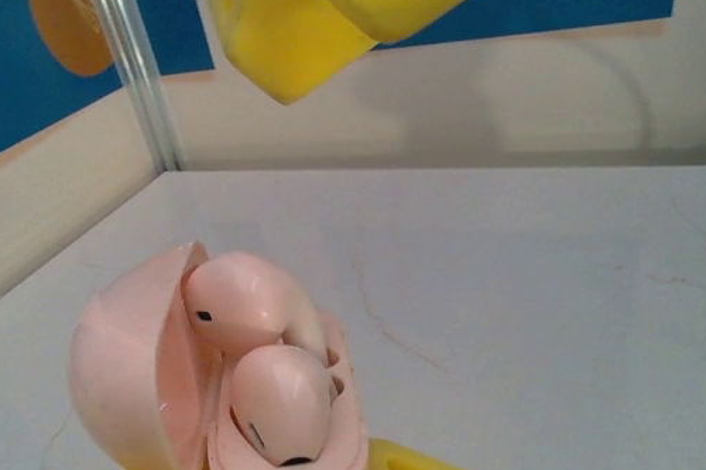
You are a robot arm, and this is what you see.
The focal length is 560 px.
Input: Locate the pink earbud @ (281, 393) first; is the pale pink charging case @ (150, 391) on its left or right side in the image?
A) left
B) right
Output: A
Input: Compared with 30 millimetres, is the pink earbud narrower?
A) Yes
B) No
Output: A
